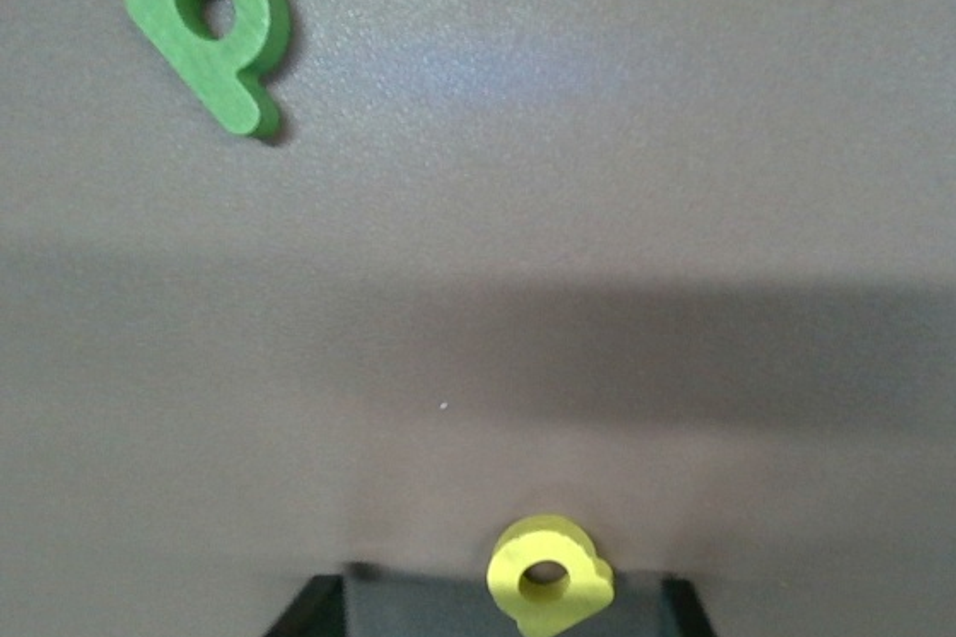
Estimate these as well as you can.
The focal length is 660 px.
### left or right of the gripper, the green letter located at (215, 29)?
Left

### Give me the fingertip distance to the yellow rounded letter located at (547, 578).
Approx. 18 millimetres

